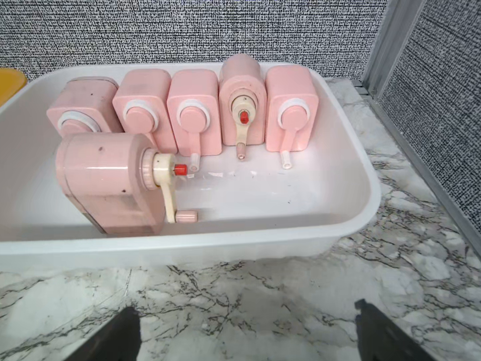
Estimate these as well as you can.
Query: How big is the sideways gap from the hand to the white plastic tray at [10, 225], and which way in mm? A rough figure will do. Count left as positive.
Result: 233
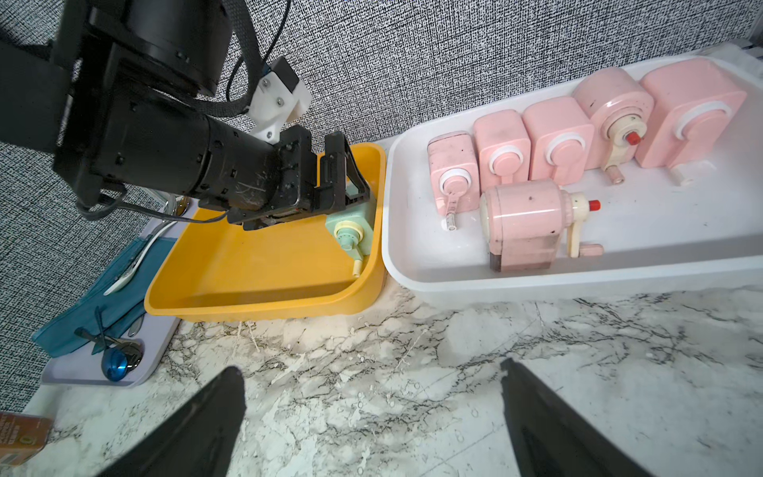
Query: How big is the sideways gap from the hand to the white plastic tray at [679, 237], and which way in mm? A rough figure will do. Count left as positive.
Result: -294
